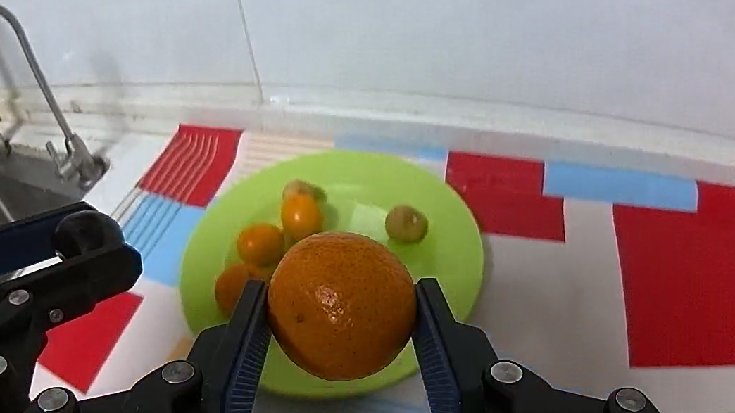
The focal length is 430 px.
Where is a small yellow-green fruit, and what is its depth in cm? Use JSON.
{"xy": [407, 223], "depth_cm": 30.4}
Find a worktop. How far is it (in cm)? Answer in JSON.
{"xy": [581, 126], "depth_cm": 32.7}
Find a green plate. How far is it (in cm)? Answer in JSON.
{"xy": [448, 225], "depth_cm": 30.9}
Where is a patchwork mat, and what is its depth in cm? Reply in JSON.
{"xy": [701, 274], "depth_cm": 24.7}
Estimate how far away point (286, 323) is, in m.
0.099
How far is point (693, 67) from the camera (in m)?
0.256
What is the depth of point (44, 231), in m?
0.132
